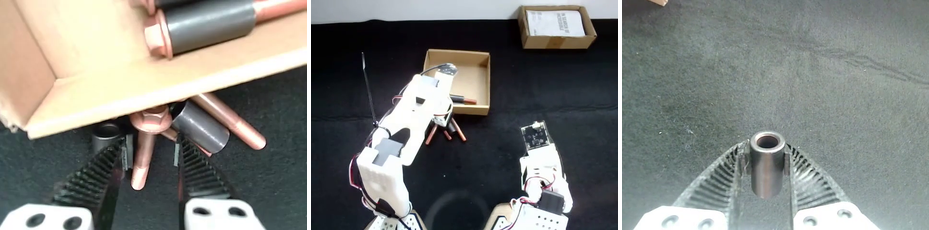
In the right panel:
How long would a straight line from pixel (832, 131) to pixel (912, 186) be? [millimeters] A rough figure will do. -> 109 millimeters
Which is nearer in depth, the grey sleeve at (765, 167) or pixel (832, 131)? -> The grey sleeve at (765, 167)
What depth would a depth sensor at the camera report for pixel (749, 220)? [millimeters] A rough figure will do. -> 166 millimeters
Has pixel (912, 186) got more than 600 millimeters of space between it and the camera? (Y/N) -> N
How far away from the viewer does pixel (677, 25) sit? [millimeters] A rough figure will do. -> 178 millimeters
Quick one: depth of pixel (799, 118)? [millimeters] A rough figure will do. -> 201 millimeters
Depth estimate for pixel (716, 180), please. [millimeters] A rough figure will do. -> 93 millimeters
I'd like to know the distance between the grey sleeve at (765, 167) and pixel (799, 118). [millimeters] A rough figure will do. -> 94 millimeters
